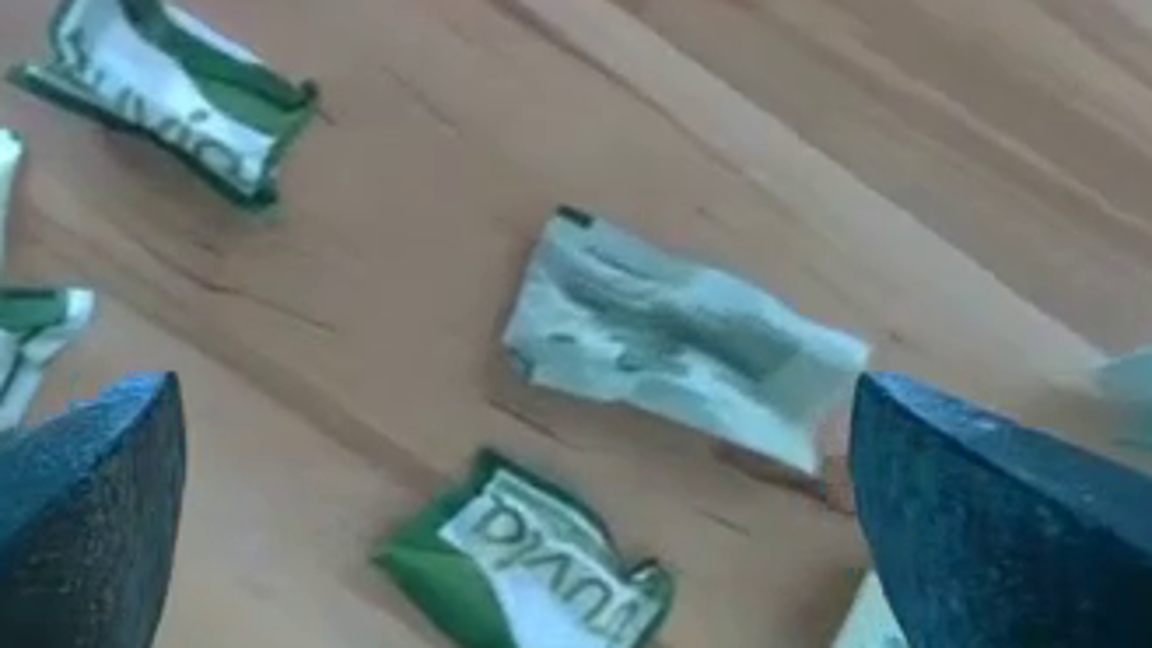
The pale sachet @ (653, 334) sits 205 mm from the camera.
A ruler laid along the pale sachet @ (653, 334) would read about 59 mm.
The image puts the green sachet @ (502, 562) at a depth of 205 mm.
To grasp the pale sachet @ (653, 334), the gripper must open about 27 mm.
